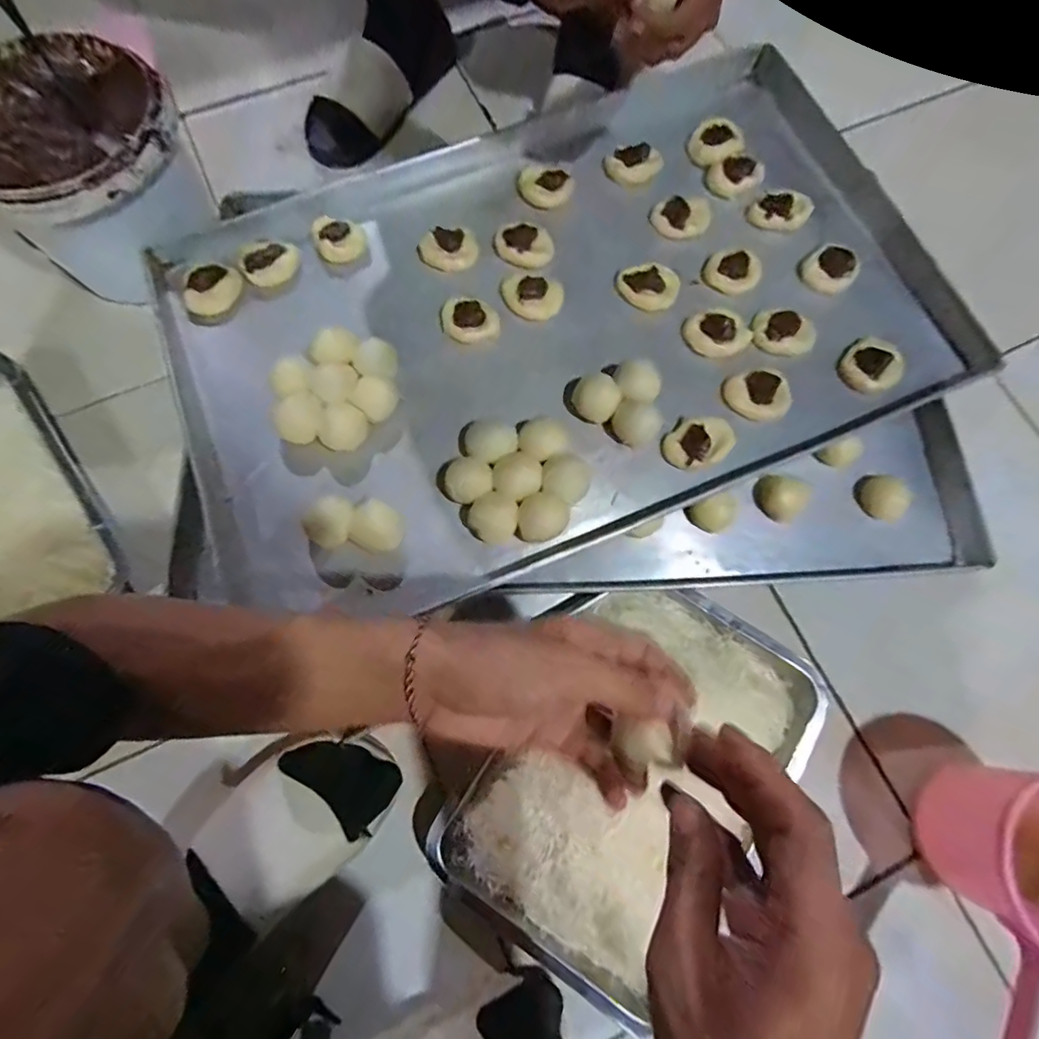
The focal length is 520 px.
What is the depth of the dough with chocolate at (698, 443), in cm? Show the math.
Opposite edges: (660, 442), (735, 442)
Actual span ≈ 6.8 cm
Span in the image = 735 - 660 = 75 px
Distance from the camera = focal length · actual span / span in the image = 520 · 6.8 / 75 = 47.1 cm
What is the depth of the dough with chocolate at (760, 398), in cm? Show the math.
Opposite edges: (721, 395), (791, 395)
Actual span ≈ 6.6 cm
Span in the image = 791 - 721 = 70 px
Distance from the camera = focal length · actual span / span in the image = 520 · 6.6 / 70 = 49.0 cm
